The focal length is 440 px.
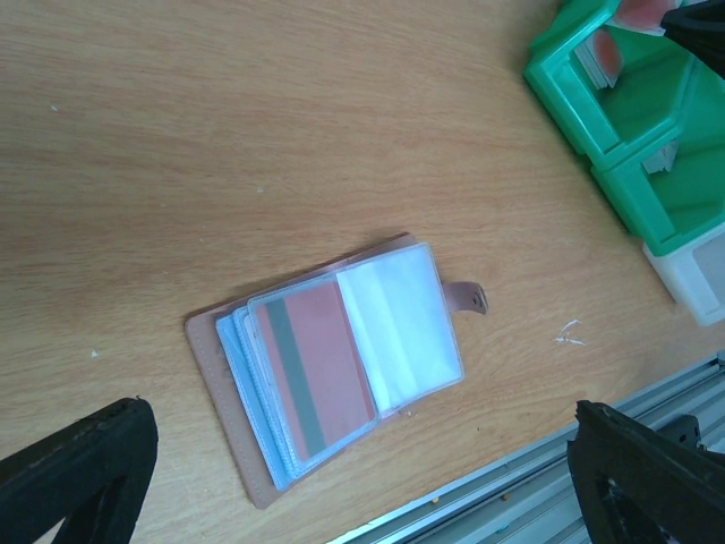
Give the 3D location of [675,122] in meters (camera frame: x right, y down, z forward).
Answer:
(0.271, -0.125, 0.375)

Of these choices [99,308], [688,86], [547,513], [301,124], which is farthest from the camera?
[688,86]

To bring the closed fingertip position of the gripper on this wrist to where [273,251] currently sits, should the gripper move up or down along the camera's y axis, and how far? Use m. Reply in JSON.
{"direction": "up", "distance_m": 0.044}

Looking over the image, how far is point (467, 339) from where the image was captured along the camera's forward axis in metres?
0.323

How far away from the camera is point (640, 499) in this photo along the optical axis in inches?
2.78

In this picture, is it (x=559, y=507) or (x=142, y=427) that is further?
(x=559, y=507)

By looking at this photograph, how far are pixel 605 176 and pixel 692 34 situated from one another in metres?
0.131

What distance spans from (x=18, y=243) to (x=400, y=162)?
8.58 inches

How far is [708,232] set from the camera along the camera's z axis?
0.423 metres

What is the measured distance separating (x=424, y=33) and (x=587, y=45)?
0.683ft

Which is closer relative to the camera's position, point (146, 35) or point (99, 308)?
point (99, 308)

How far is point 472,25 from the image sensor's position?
363 millimetres

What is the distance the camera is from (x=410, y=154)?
1.018 ft

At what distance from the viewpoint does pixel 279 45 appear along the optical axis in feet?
0.858

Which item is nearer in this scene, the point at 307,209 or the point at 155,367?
the point at 155,367

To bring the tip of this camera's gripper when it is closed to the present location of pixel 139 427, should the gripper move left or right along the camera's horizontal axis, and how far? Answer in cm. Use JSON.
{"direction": "left", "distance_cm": 4.5}

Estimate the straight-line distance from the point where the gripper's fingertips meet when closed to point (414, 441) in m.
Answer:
0.210

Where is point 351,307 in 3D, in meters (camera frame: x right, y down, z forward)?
(-0.004, 0.023, 0.259)

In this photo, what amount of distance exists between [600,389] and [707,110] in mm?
321

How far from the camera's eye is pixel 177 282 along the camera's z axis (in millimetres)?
217

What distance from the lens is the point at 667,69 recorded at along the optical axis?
417 mm

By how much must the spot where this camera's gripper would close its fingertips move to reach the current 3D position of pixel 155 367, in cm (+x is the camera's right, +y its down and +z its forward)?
(-9.6, 1.3, 11.3)

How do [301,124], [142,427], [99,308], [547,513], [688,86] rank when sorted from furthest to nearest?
1. [688,86]
2. [547,513]
3. [301,124]
4. [99,308]
5. [142,427]

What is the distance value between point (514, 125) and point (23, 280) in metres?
0.361

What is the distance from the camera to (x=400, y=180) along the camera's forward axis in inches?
11.91

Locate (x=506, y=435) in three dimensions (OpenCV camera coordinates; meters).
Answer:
(0.113, 0.127, 0.336)

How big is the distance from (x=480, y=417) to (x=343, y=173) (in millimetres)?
200
